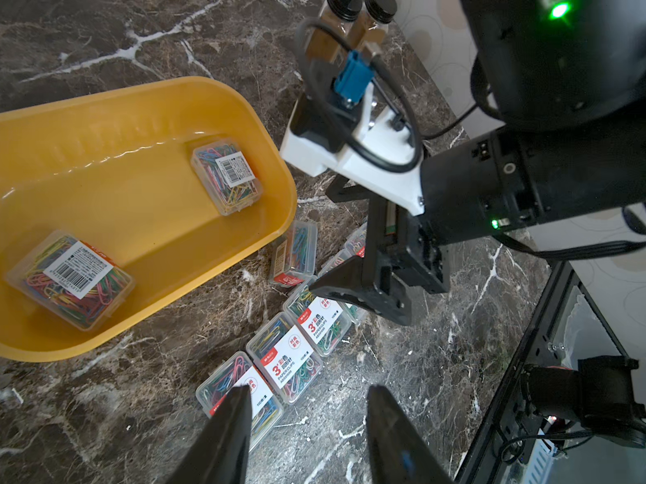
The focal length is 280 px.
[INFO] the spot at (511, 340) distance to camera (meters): 0.47
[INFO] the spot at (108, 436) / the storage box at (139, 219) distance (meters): 0.17
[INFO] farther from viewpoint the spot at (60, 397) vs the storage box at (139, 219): storage box at (139, 219)
